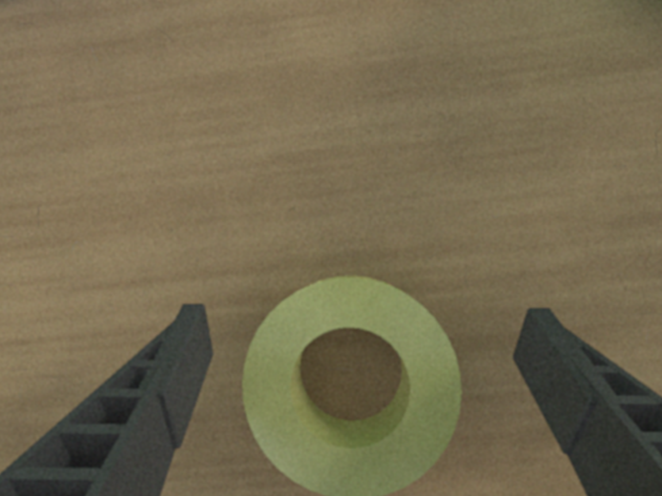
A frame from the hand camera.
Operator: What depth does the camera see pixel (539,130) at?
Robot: 12.6 cm.
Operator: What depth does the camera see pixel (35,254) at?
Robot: 13.5 cm.
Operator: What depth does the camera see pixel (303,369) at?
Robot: 12.8 cm.
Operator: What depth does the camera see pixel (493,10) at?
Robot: 12.9 cm.
